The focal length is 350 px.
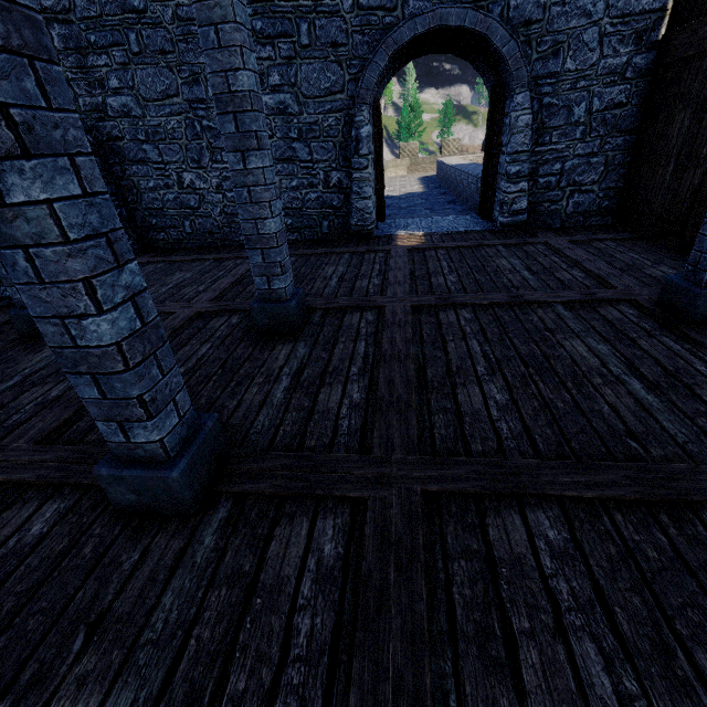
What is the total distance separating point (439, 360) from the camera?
11.4 ft

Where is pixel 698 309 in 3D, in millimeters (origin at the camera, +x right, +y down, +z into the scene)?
(3471, -439, 3555)

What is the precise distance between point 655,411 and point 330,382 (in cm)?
254

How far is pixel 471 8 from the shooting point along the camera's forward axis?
20.6 ft

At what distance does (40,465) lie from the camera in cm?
258

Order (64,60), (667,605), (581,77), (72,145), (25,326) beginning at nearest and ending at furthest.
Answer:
1. (72,145)
2. (667,605)
3. (25,326)
4. (581,77)
5. (64,60)

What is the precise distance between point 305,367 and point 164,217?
25.2 ft

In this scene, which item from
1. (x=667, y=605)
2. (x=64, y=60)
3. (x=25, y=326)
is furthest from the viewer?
(x=64, y=60)

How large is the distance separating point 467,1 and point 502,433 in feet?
25.8

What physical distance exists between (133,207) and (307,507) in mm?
9630

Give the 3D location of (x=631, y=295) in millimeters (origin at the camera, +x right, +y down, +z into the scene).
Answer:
(3426, -715, 4359)

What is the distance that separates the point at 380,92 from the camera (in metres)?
8.17

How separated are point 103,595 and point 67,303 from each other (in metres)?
1.46

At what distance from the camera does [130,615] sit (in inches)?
66.7

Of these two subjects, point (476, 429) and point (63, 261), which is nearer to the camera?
point (63, 261)

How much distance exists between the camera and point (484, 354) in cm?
350

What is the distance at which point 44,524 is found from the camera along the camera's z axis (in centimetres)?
218

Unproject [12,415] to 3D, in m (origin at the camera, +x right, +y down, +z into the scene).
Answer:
(-3.10, 0.57, 3.21)

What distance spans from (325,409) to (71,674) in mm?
1956

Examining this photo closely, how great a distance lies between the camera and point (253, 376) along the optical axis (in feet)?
11.5

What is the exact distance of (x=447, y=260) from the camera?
638 centimetres

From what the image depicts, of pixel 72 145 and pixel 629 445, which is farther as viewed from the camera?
pixel 629 445
